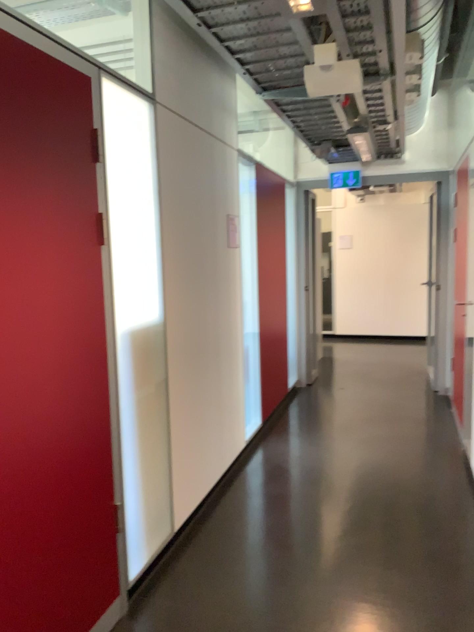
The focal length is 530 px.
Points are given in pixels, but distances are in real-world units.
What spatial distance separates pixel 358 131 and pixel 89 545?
125 inches

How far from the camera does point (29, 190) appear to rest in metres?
1.60

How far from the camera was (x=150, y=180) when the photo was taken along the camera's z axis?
2396mm

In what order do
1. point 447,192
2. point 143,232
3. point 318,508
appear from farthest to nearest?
point 447,192, point 318,508, point 143,232

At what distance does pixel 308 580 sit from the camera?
2346 mm

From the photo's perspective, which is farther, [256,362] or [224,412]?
[256,362]

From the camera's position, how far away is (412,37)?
239 centimetres

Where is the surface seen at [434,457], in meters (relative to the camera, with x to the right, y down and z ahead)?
(1.37, 1.00, 3.71)

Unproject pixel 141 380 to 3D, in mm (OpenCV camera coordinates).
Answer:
(-426, 289, 2324)

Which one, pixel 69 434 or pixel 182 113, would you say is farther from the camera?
pixel 182 113

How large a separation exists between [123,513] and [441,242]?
3821 millimetres

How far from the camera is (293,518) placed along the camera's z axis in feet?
9.45

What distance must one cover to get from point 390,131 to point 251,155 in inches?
42.7

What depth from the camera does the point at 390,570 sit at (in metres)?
2.40

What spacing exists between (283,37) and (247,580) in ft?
7.60

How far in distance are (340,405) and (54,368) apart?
12.0 feet

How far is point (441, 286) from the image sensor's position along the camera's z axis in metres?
4.93

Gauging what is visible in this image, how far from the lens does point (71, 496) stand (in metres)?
1.82

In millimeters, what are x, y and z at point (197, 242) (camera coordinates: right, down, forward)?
(-224, -399, 2934)

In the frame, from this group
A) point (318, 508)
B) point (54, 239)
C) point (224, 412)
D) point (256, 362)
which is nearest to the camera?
point (54, 239)

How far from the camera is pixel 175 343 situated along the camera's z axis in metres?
2.67

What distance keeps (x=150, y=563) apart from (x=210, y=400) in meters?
1.00

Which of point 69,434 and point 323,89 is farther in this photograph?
point 323,89
